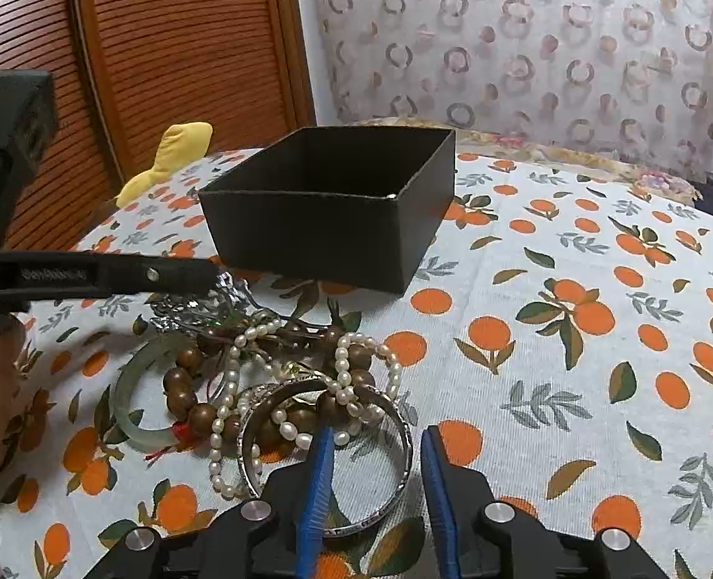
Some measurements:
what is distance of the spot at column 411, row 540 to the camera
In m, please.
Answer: 0.107m
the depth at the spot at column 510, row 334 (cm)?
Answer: 17.4cm
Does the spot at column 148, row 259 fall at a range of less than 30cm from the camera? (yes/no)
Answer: yes
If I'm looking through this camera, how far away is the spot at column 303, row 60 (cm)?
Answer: 190.3cm
